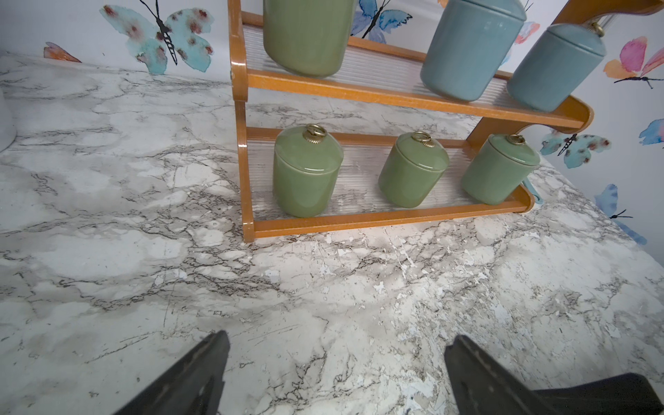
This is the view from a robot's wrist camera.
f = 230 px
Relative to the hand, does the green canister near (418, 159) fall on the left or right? right
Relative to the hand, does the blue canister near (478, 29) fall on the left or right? right
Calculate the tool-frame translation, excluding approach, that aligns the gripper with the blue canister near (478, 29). 12.9 cm right; 13.0 cm up
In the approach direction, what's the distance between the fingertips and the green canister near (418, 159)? about 22.1 cm
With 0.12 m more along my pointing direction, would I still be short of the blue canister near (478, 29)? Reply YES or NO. YES
